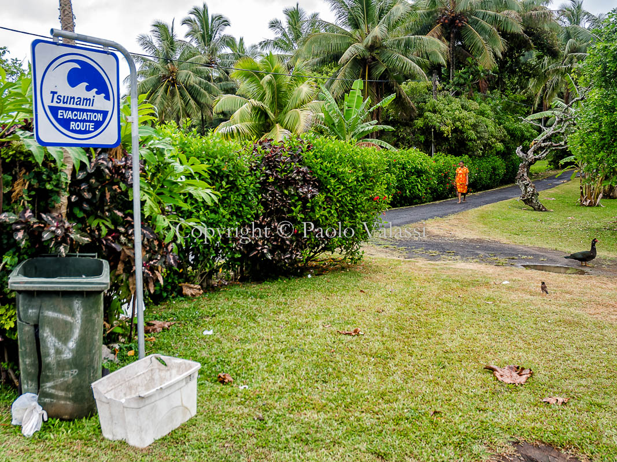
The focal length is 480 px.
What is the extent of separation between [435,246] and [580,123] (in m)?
6.33

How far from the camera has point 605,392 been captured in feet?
12.8

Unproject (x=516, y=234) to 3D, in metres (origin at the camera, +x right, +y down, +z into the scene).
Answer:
(6.07, 0.11, 13.95)

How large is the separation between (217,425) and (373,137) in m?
25.7

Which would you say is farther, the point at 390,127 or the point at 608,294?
the point at 390,127

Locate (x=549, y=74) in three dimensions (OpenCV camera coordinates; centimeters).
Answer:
(1966, -1279, 3918)

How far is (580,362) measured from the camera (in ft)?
14.7

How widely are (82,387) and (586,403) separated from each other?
370cm

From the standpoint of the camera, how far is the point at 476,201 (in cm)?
2347

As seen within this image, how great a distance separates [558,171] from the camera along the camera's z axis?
4455 centimetres

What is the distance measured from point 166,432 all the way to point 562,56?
43.1 meters

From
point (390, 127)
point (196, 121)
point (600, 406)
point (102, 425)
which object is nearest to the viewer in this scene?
point (102, 425)

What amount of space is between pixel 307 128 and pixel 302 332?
17.9m

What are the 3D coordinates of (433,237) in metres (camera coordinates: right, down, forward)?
(3.48, 0.17, 13.30)

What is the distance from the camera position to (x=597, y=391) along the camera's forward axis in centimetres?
390

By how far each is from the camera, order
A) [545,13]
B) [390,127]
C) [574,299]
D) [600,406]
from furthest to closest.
[545,13] > [390,127] > [574,299] > [600,406]

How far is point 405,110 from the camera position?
2722cm

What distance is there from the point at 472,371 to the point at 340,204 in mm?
4001

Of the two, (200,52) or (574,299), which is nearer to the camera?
(574,299)

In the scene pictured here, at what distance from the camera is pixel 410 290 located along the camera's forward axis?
692 centimetres

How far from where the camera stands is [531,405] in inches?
143

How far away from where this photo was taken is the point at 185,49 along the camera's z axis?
3974cm

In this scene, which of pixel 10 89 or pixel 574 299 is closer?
pixel 10 89
